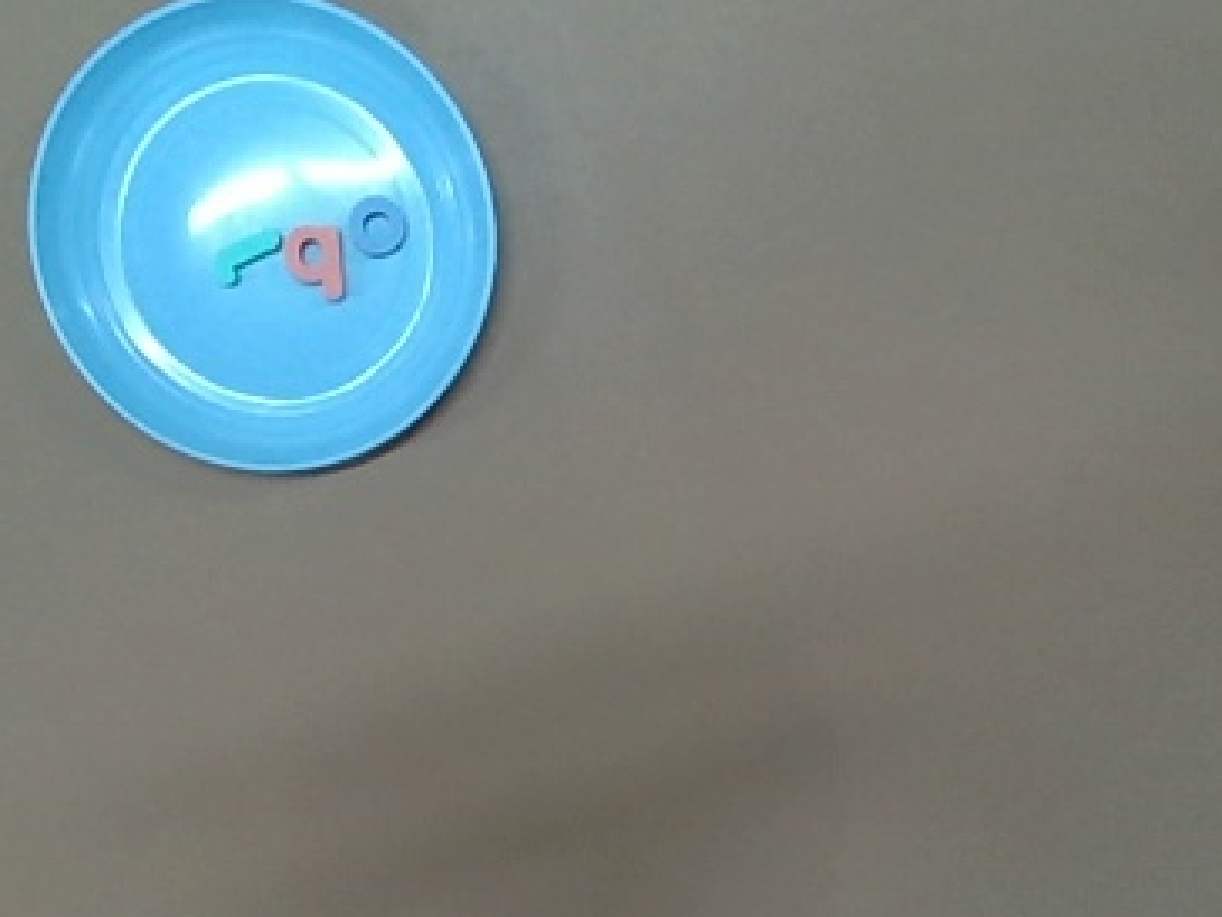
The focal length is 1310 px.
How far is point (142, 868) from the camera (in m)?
0.640
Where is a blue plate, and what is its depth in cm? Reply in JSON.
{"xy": [260, 179], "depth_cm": 56.7}
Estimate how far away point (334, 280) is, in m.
0.577
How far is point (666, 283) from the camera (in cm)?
59.1
